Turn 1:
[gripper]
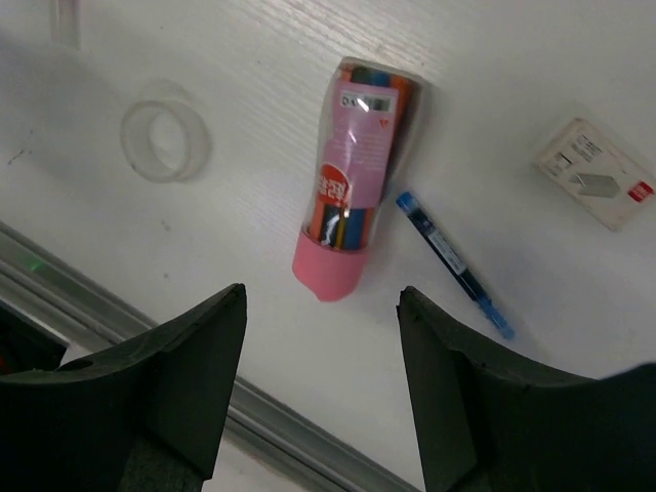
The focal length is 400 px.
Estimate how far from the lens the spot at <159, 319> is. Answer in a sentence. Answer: Looking through the camera, the spot at <159, 319> is about 0.319m away.
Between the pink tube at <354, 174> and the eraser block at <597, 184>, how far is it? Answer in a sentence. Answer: The Euclidean distance from the eraser block at <597, 184> to the pink tube at <354, 174> measures 0.130m.
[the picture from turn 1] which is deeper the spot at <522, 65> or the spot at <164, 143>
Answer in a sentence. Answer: Of the spot at <522, 65> and the spot at <164, 143>, the more remote from the camera is the spot at <164, 143>.
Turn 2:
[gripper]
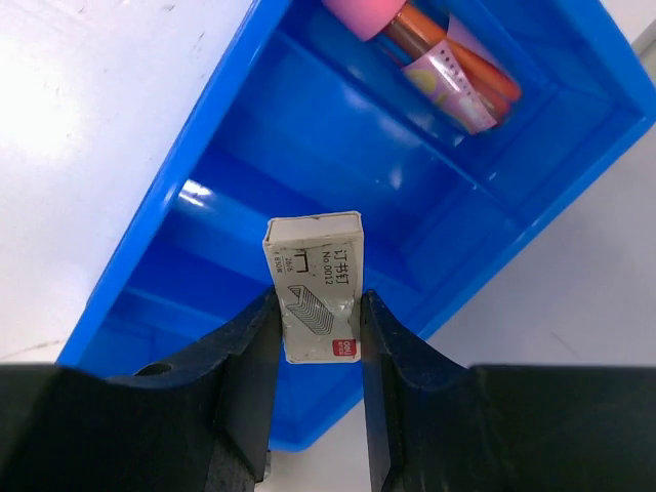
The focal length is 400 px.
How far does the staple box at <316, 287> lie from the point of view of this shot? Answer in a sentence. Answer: In this image, the depth of the staple box at <316, 287> is roughly 0.131m.
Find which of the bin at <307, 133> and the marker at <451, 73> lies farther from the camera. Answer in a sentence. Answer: Comparing the marker at <451, 73> and the bin at <307, 133>, the more distant object is the bin.
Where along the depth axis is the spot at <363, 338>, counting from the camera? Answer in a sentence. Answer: The spot at <363, 338> is at a depth of 0.129m.
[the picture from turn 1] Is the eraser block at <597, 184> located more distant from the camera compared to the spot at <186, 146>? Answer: No.
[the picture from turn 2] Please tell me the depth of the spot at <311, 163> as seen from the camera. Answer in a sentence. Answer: Along the camera's viewing axis, the spot at <311, 163> is 0.273m out.
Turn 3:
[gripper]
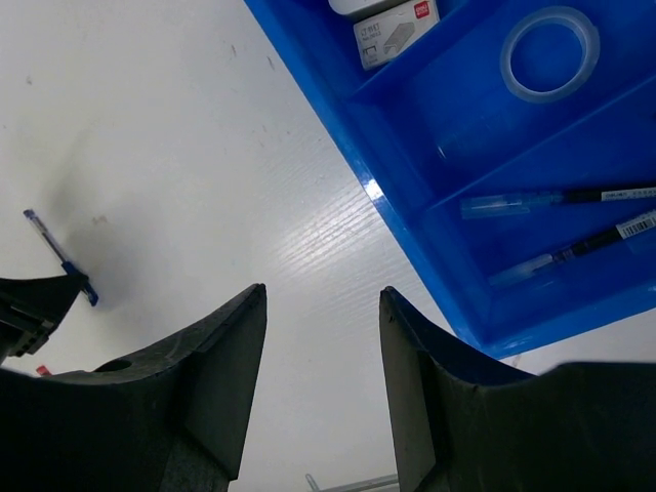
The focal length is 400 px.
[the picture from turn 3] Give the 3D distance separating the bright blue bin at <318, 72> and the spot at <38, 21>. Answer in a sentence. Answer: A string stretched from the bright blue bin at <318, 72> to the spot at <38, 21> would measure 0.372m.
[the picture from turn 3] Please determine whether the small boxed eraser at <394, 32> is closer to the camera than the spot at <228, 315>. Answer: No.
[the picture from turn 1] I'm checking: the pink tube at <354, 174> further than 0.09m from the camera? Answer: Yes.
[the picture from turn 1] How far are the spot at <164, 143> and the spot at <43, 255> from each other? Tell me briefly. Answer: Straight-line distance, the spot at <164, 143> to the spot at <43, 255>: 0.160m.
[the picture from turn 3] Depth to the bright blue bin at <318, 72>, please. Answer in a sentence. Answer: The camera sees the bright blue bin at <318, 72> at a depth of 0.227m.
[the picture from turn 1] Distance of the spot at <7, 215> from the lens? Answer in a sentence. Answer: The estimated depth of the spot at <7, 215> from the camera is 0.320m.
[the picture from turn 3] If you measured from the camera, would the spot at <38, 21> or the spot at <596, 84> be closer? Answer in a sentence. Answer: Out of the spot at <38, 21> and the spot at <596, 84>, closest to the camera is the spot at <596, 84>.
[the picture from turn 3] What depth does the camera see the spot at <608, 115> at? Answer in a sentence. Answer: The camera sees the spot at <608, 115> at a depth of 0.236m.
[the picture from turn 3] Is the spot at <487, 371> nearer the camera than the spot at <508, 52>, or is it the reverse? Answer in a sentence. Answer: Looking at the spot at <487, 371> and the spot at <508, 52>, what sits nearer the lens is the spot at <487, 371>.
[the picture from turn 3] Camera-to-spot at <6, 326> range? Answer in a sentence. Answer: The distance between the camera and the spot at <6, 326> comes out to 0.394m.
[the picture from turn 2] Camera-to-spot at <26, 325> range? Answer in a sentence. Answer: The distance between the lens and the spot at <26, 325> is 0.310m.
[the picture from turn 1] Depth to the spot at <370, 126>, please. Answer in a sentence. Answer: The z-distance from the camera to the spot at <370, 126> is 0.188m.
